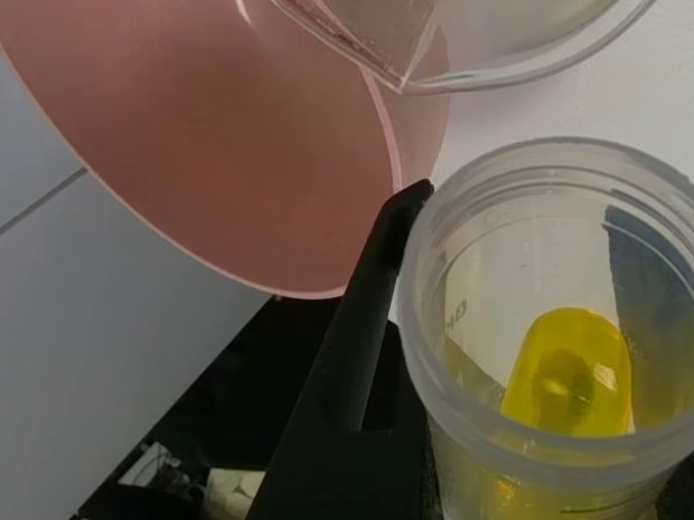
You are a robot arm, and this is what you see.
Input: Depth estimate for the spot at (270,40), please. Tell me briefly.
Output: The spot at (270,40) lies at roughly 26.5 cm from the camera.
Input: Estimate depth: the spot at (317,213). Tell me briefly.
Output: The spot at (317,213) has a depth from the camera of 25.7 cm.
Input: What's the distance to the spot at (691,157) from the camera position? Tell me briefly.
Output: The depth of the spot at (691,157) is 20.7 cm.
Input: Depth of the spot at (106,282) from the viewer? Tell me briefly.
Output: Measured from the camera, the spot at (106,282) is 50.0 cm away.
